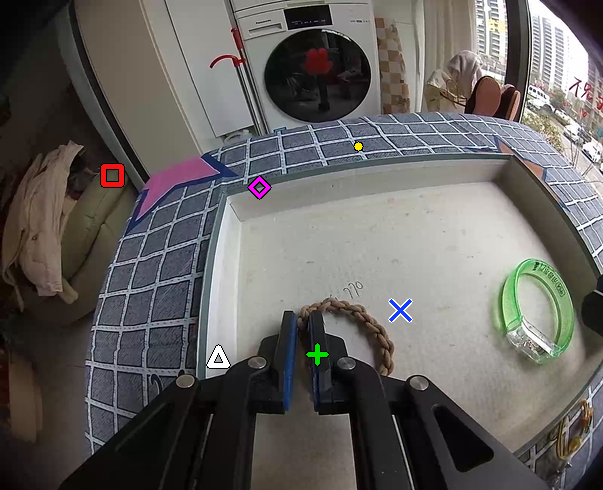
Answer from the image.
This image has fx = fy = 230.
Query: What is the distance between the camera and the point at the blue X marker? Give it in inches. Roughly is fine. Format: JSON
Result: {"result_in": 5}
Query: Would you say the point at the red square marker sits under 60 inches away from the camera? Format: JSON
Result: {"result": true}
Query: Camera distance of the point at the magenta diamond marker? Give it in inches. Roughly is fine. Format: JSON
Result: {"result_in": 7}
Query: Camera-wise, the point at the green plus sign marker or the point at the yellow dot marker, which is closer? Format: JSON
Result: {"result": "point at the green plus sign marker"}
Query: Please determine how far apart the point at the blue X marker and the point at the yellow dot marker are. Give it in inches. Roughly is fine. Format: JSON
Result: {"result_in": 8}
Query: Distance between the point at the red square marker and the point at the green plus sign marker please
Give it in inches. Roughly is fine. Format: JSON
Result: {"result_in": 41}
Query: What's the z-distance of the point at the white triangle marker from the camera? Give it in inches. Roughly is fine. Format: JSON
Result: {"result_in": 4}
